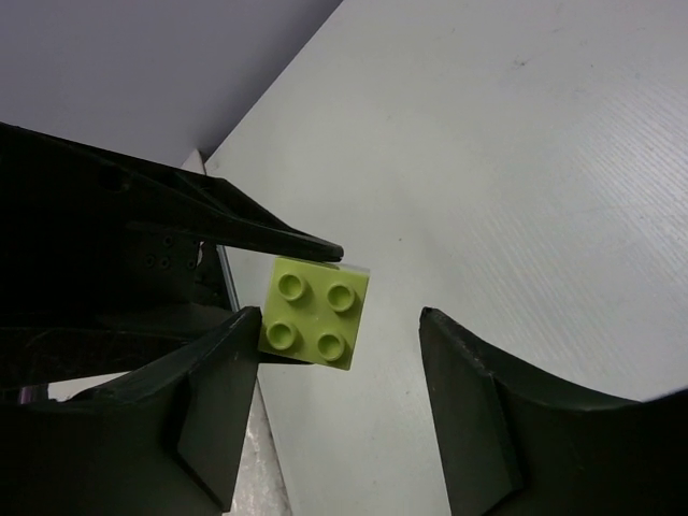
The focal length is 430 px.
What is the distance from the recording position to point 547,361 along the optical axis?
0.991 feet

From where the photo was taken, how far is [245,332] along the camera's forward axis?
124 millimetres

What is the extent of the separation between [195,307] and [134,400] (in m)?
0.124

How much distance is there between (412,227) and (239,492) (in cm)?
34.4

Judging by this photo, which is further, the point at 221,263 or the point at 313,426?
the point at 221,263

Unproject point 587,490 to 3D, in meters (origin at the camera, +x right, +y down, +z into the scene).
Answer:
(0.030, 0.029, 0.051)

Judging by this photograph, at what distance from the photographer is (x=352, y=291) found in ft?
0.437

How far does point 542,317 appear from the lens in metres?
0.312

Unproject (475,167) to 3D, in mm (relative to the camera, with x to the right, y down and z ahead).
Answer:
(120, -79, 376)

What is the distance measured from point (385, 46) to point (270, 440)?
0.459 m

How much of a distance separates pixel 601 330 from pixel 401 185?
0.714 ft

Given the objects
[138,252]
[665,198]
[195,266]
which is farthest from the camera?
[665,198]

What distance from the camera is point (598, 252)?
0.299 m

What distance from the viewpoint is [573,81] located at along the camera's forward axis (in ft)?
1.114

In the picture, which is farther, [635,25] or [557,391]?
[635,25]

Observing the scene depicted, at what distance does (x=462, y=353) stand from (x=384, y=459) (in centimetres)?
30.8

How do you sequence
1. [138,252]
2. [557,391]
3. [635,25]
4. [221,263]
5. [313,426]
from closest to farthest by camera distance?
1. [557,391]
2. [138,252]
3. [635,25]
4. [313,426]
5. [221,263]

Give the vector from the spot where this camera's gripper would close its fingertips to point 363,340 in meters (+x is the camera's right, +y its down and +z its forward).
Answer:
(0.023, 0.060, 0.259)

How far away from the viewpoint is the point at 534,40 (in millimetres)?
370

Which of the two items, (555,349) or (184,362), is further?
(555,349)

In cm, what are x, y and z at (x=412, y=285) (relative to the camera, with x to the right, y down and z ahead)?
(6.6, 2.7, 38.8)

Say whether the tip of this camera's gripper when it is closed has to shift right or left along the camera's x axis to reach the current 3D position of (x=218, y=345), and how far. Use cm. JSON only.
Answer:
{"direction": "left", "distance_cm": 3.0}

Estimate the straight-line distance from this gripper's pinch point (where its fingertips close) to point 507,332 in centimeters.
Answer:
22.1

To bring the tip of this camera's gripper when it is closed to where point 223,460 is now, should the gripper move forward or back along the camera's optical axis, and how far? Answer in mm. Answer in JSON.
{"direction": "back", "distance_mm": 48}

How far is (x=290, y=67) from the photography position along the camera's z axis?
0.601 m

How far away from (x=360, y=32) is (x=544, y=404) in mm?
549

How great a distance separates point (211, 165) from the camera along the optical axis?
67.3cm
